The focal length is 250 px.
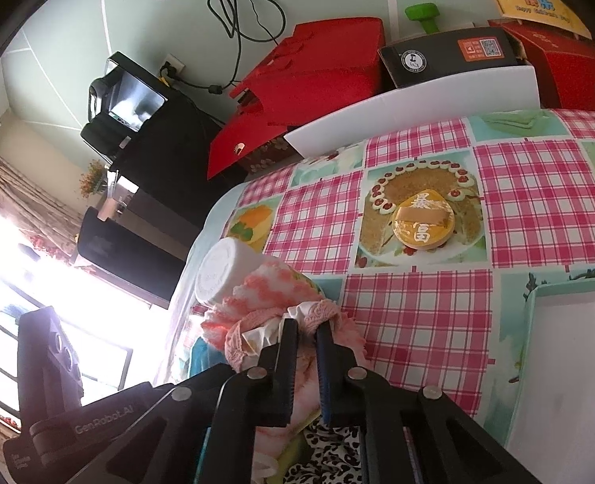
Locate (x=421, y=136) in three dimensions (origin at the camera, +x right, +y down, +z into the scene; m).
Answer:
(0.134, -0.118, 0.226)

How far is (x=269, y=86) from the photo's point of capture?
326 mm

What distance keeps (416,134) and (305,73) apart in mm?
180

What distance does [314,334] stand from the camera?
0.363 ft

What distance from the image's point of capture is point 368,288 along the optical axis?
19.1cm

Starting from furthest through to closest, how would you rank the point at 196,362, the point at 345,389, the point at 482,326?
1. the point at 196,362
2. the point at 482,326
3. the point at 345,389

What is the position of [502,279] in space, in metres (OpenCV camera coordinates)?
(0.137, 0.022, 0.119)

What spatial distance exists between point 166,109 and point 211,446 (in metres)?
0.775

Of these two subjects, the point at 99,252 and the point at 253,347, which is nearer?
the point at 253,347

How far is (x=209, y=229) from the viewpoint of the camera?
0.470 metres

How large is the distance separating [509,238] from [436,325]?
0.279ft

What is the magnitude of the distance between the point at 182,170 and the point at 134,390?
0.641 m

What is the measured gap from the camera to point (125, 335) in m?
1.804

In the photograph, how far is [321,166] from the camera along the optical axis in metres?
0.317

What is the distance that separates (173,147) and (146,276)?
0.379 metres

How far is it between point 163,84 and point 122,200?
0.440m

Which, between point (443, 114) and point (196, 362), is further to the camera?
point (443, 114)

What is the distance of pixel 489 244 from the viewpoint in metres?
0.136

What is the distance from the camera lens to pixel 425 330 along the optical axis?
0.465 ft

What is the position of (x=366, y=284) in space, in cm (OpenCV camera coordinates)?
(5.7, 3.5, 19.3)

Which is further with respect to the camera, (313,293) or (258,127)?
(258,127)

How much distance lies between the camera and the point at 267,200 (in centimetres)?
36.6

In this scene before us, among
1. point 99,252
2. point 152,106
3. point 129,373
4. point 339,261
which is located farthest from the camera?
point 129,373
